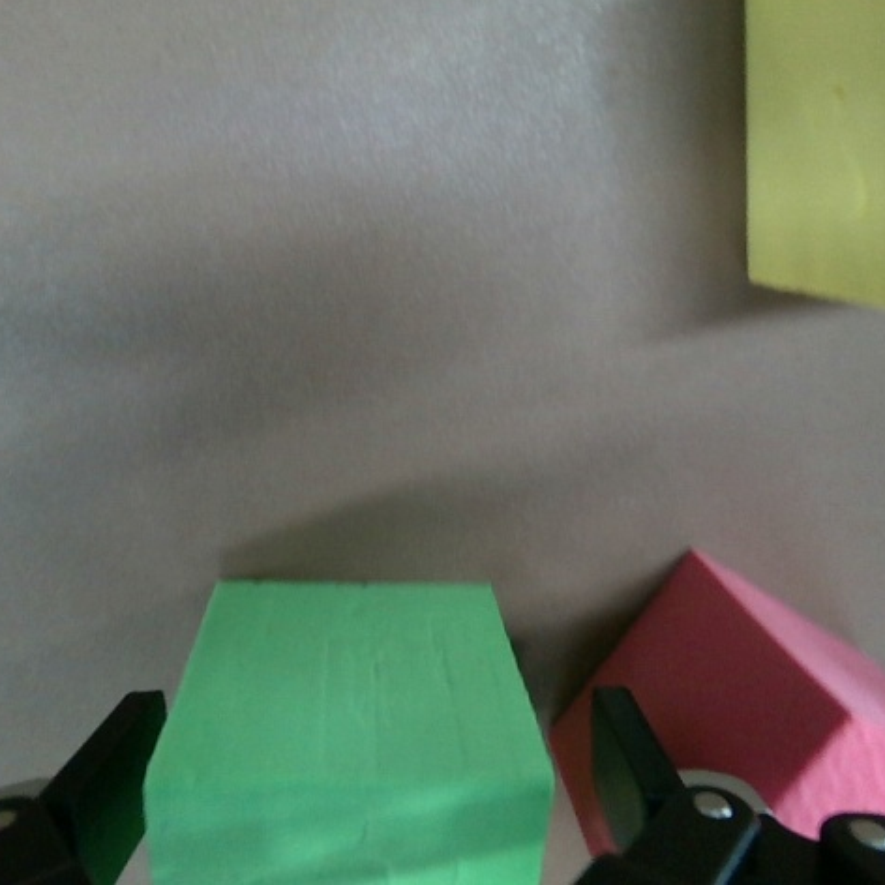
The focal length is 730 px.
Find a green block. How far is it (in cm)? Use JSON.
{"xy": [351, 743], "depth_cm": 11.3}
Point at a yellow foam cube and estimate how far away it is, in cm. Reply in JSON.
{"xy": [884, 87], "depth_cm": 10.2}
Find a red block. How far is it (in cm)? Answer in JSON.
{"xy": [754, 696], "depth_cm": 13.1}
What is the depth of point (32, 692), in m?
0.162
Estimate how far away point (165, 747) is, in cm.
11.0
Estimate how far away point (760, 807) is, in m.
0.111
